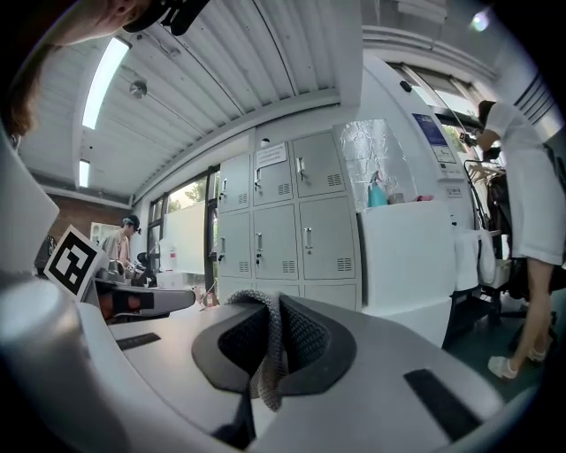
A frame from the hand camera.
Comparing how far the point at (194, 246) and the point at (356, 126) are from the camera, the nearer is the point at (356, 126).
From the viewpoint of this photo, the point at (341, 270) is 62 centimetres away.
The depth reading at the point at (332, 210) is 68 centimetres.
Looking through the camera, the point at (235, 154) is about 186 centimetres away.
